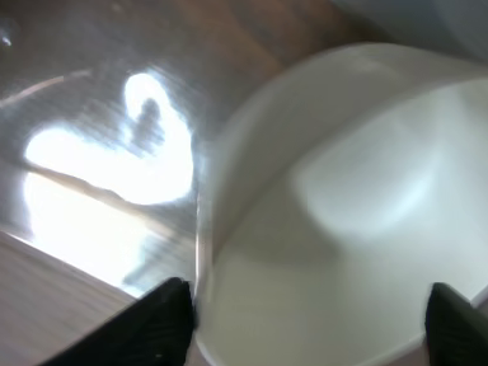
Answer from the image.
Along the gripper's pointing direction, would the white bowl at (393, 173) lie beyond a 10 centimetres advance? no
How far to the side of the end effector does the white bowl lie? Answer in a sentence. The lateral move that lines the hand up with the white bowl is 3.6 centimetres right.
